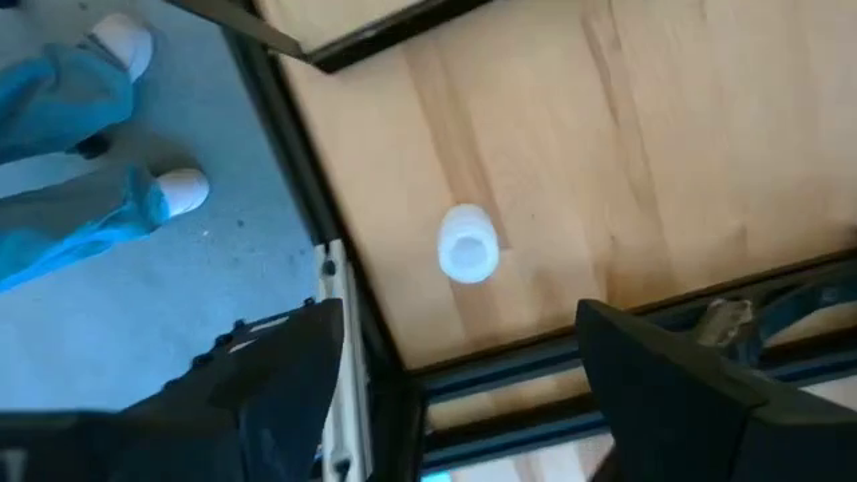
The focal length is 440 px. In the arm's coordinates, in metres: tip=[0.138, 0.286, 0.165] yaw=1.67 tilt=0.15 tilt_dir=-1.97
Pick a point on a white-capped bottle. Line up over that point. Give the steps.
White-capped bottle: pixel (468, 247)
Going straight down, the gripper lands at: (478, 192)
Gap right in the picture ≈ -0.005 m
Gap up in the picture ≈ -0.018 m
Picture right, in the arm's axes = (cos(yaw), sin(yaw)) = (cos(1.67), sin(1.67)) = (-0.099, 0.995)
Picture up, in the arm's axes = (-sin(yaw), cos(yaw)) = (-0.995, -0.099)
Move = gap right × picture right + gap up × picture up = -0.005 × (-0.099, 0.995) + (-0.018) × (-0.995, -0.099) = (0.018, -0.003) m
Goal = tip + move = (0.138, 0.286) + (0.018, -0.003) = (0.156, 0.283) m
Length of the move = √(0.018² + (-0.003)²) = 0.018 m
Lined up to begin with (within 0.02 m)? 0.018 < 0.02, so yes
